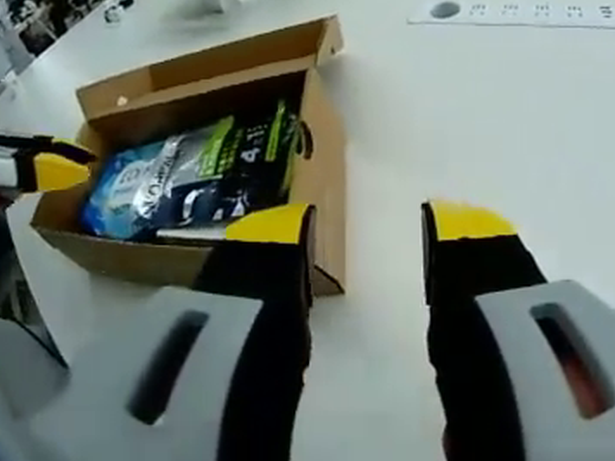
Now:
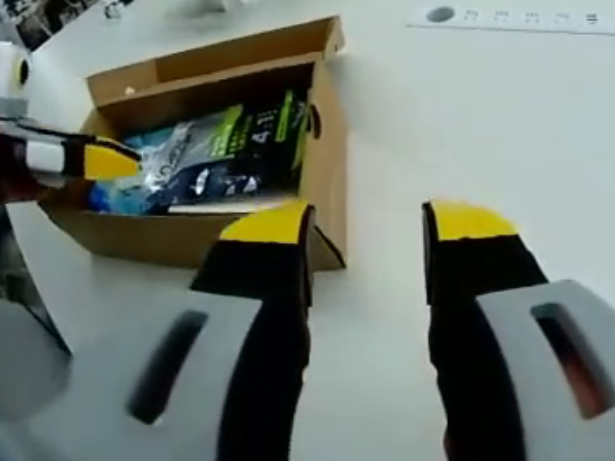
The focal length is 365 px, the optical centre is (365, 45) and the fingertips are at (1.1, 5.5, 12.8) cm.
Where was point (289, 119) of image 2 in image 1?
[280, 135]
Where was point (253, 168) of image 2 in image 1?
[242, 190]
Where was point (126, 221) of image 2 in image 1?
[117, 245]
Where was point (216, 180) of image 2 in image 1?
[204, 203]
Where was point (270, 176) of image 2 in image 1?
[258, 200]
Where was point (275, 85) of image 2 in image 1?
[267, 93]
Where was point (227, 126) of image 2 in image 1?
[216, 142]
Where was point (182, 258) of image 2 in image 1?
[175, 279]
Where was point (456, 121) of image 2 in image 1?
[462, 127]
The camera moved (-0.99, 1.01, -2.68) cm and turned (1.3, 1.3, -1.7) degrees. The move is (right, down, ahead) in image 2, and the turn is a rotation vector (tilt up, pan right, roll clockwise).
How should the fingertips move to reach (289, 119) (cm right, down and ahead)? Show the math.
In image 1: (280, 135)
Lens distortion: small
Corrected for the turn = (280, 135) rotated by (-1.3, -1.3, 1.7) degrees = (268, 142)
Shift in y = 142 - 119 = 23 px
Pixels from centre = 142 - 45 = 97 px
Depth = (focal length * move down - pixels from centre * move ahead) / shift = (365 * 1.01 - 97 * (-2.68)) / 23 = (368.65 - (-259.96)) / 23 = 628.61 / 23 = 27.3 cm
Right of the camera ~ -5.9 cm
Down from the camera ~ 5.8 cm
From the fingertips = (right, down, depth) - fingertips = (-5.9, 5.8, 27.3) - (1.1, 5.5, 12.8) = (-7.0, 0.3, 14.5) cm
Is that point where the fingertips would close? no
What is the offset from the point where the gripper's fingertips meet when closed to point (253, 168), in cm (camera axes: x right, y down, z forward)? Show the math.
In image 1: (242, 190)
Lens distortion: too large to triangulate
Depth ~ 24.0 cm
Right of the camera ~ -7.9 cm
Down from the camera ~ 8.8 cm
From the fingertips = (right, down, depth) - fingertips = (-7.9, 8.8, 24.0) - (1.1, 5.5, 12.8) = (-9.0, 3.3, 11.2) cm
Is that point where the fingertips would close? no
